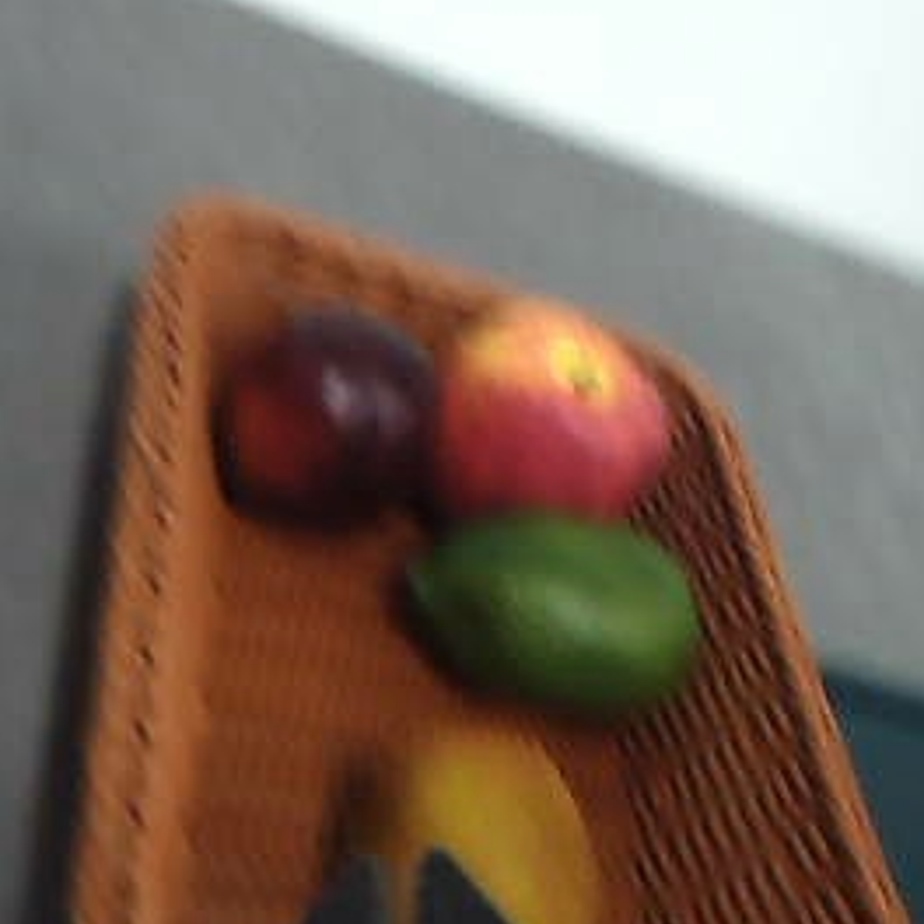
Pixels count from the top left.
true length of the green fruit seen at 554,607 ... 8.1 centimeters
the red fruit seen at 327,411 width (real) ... 5.6 centimeters
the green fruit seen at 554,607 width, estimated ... 5.0 centimeters
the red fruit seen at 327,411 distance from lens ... 42.2 centimeters
